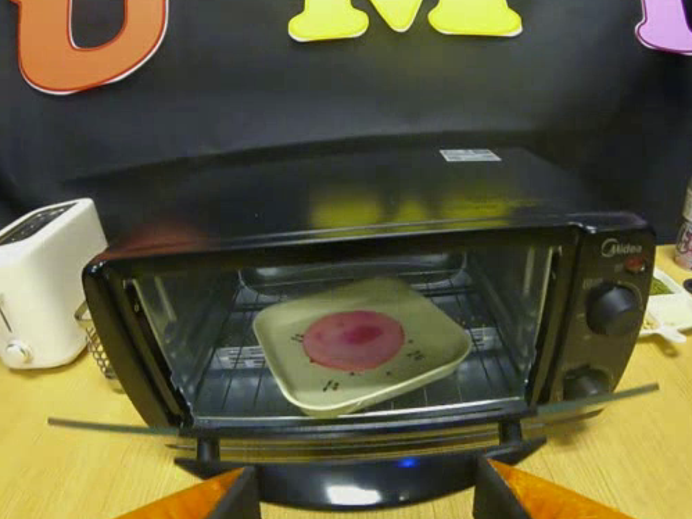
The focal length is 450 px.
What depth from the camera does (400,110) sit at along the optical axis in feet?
2.015

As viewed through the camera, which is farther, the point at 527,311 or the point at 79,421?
the point at 79,421

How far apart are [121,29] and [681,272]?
923 mm

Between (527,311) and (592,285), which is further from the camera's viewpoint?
(527,311)

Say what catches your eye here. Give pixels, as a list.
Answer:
- oven door handle (355, 491)

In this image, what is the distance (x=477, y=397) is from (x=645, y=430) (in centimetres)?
15.6

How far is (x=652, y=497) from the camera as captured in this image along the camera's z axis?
21.0 centimetres

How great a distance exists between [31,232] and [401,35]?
0.569 metres

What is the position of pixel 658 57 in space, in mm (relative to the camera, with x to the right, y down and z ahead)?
(529, -414, 551)

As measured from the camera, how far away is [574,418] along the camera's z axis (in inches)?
10.68

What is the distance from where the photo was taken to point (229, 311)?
0.392 m

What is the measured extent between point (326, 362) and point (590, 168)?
59.8 cm

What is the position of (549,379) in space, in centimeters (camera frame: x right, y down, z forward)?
(13.0, 8.6, 25.2)

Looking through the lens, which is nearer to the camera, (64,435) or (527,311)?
(527,311)

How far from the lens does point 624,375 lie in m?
0.338

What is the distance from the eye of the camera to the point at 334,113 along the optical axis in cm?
61.4

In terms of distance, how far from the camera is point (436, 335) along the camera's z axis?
33.2 cm

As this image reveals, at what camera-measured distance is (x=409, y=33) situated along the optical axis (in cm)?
56.9
